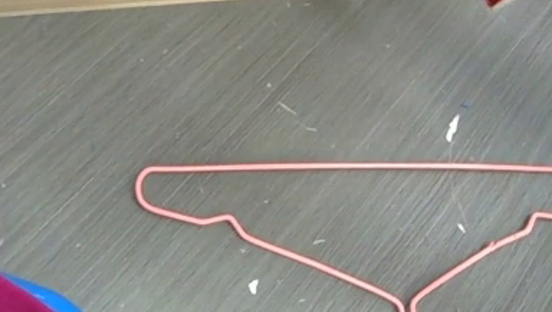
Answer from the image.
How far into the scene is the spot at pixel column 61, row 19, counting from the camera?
442 mm
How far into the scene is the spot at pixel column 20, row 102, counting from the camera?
420 mm
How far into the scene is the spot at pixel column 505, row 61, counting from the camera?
565 mm
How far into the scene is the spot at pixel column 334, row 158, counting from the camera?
492 mm
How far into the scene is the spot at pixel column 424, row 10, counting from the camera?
550 mm
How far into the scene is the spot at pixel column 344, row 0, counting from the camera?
525 mm
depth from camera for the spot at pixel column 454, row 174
524 mm
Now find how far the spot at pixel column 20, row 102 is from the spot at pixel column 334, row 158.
238 mm
